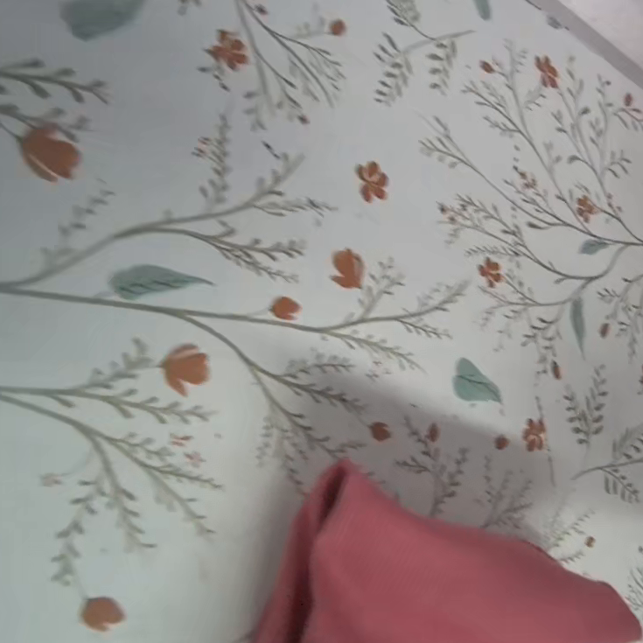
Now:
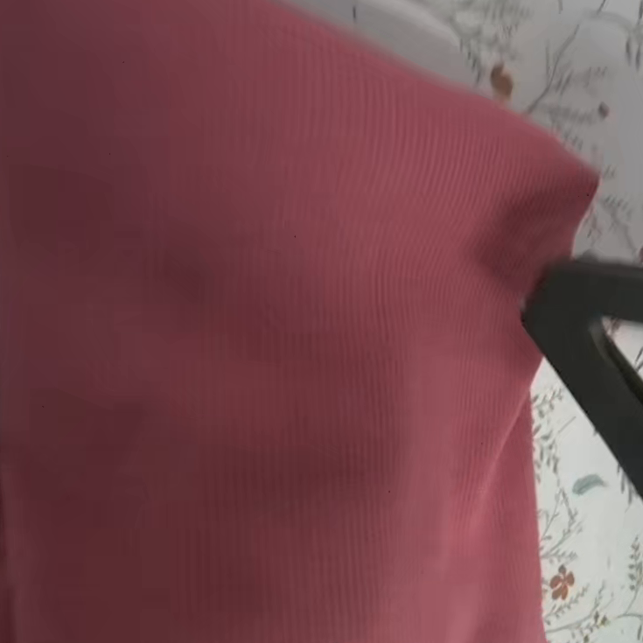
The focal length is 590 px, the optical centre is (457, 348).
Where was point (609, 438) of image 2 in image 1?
moved
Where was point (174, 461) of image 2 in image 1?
out of view
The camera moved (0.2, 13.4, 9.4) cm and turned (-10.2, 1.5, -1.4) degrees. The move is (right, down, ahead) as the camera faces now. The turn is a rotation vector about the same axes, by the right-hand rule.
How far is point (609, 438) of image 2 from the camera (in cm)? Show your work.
Match in image 1: it moved, so can't triangulate
Depth ~ 12.2 cm
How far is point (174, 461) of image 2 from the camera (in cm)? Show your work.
Match in image 1: out of view, so can't triangulate
Depth ~ 11.3 cm
